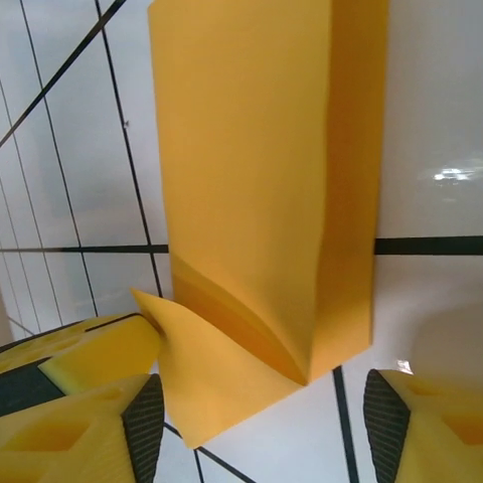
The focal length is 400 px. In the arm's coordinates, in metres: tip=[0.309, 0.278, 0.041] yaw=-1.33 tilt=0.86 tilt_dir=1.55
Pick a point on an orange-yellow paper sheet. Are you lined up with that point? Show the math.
Orange-yellow paper sheet: at (270, 85)
Going straight down, the gripper lands at: (317, 362)
Offset right in the picture ≈ -0.019 m
Offset up in the picture ≈ 0.071 m
Picture right, in the arm's axes = (cos(yaw), sin(yaw)) = (cos(-1.33), sin(-1.33)) = (0.238, -0.971)
Picture up, in the arm's axes = (-sin(yaw), cos(yaw)) = (0.971, 0.238)
Move = offset right · picture right + offset up · picture up = -0.019 · (0.238, -0.971) + 0.071 · (0.971, 0.238) = (0.064, 0.035) m
Target = tip + move = (0.309, 0.278) + (0.064, 0.035) = (0.373, 0.313) m
Length of the move = √(0.064² + 0.035²) = 0.073 m
Lined up (within 0.02 m)? 0.073 ≥ 0.02, so no
